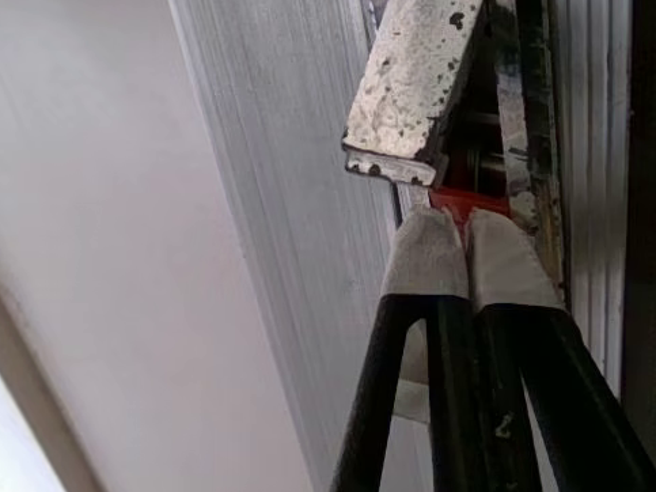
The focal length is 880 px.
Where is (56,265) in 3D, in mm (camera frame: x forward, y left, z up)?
(733, 219, -17)

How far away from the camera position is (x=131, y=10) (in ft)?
1.597

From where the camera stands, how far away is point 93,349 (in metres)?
0.792

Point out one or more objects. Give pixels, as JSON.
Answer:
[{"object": "small red latch", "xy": [463, 201]}]

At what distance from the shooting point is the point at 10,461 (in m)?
1.067

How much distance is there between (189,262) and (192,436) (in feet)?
0.763

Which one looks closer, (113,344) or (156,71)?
(156,71)

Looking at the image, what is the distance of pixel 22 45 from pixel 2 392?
468 millimetres

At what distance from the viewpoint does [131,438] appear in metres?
0.868

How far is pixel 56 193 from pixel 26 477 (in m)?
0.539

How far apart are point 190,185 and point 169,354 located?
0.201 m

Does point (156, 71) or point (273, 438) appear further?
point (273, 438)

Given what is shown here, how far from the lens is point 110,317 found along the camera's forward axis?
0.729 m

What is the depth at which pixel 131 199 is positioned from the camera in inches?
23.65

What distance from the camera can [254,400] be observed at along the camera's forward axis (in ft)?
2.174

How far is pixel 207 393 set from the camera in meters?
0.704

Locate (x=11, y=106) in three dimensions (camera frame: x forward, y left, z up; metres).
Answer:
(0.626, 0.217, 0.096)
